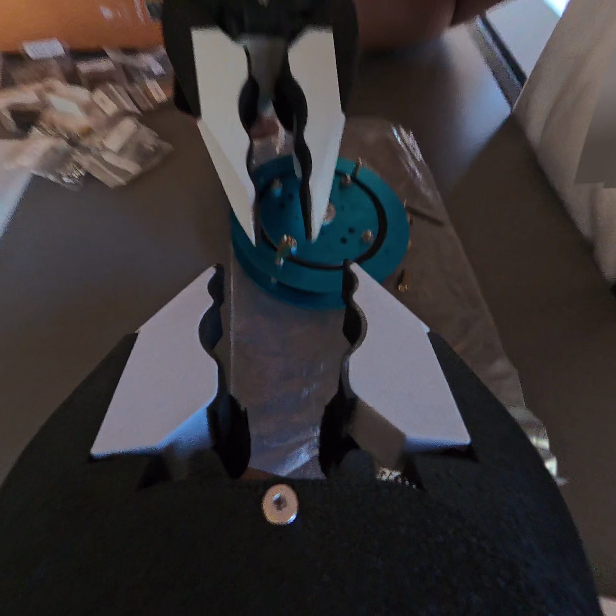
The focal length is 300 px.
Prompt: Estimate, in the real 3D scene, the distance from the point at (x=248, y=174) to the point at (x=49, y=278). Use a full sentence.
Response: The point at (x=49, y=278) lies at a distance from the point at (x=248, y=174) of about 146 millimeters.

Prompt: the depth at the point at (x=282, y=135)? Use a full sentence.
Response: The z-distance from the camera to the point at (x=282, y=135) is 257 millimeters.

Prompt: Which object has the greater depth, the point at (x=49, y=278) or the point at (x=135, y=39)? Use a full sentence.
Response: In terms of distance to the camera, between the point at (x=49, y=278) and the point at (x=135, y=39) the larger belongs to the point at (x=135, y=39).

